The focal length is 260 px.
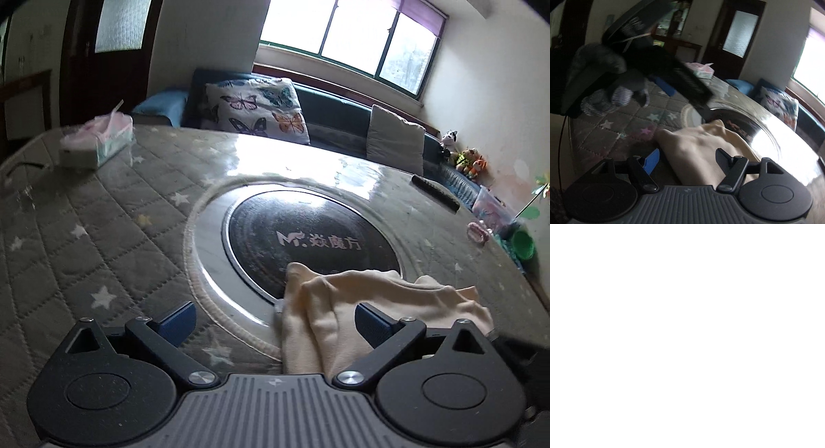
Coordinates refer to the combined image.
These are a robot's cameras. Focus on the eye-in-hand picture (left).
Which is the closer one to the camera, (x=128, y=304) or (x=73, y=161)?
(x=128, y=304)

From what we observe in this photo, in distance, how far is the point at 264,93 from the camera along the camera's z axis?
4.651 ft

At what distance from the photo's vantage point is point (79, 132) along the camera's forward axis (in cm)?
27.2

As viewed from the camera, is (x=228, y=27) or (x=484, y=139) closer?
(x=228, y=27)

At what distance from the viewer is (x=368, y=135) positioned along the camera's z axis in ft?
6.001

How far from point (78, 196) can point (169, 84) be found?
5.781ft

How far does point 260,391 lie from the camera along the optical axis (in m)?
0.054

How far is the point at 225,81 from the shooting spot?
53.75 inches

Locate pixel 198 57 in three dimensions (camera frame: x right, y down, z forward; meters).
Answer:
(-0.571, -1.331, 1.430)

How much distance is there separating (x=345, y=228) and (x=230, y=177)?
0.184m

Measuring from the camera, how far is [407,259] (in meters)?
0.329

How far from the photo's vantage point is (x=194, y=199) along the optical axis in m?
0.305

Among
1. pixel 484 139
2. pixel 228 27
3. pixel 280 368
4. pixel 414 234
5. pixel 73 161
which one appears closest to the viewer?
pixel 280 368

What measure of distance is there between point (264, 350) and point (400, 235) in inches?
11.57

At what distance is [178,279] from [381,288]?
0.627 feet

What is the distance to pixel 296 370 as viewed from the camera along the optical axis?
0.531ft

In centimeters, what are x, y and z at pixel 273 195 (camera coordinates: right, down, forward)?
(-0.5, -6.7, 36.4)
